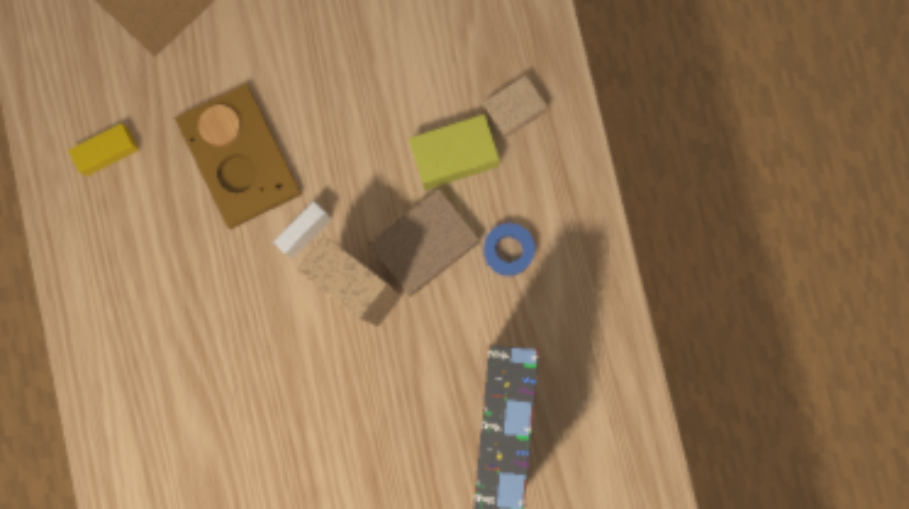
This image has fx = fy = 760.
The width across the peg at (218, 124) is 4.6 cm.
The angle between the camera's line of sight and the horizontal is 81 deg.
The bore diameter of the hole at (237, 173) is 4.6 cm.
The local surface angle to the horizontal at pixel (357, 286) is 0 deg.
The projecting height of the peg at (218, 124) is 0.6 cm.
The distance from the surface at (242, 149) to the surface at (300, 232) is 12.7 cm.
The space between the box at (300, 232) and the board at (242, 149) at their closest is 2.7 cm.
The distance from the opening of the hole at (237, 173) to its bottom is 1.3 cm.
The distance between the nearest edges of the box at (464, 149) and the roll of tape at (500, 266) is 6.8 cm.
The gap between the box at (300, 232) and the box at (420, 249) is 5.5 cm.
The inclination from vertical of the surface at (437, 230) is 90 deg.
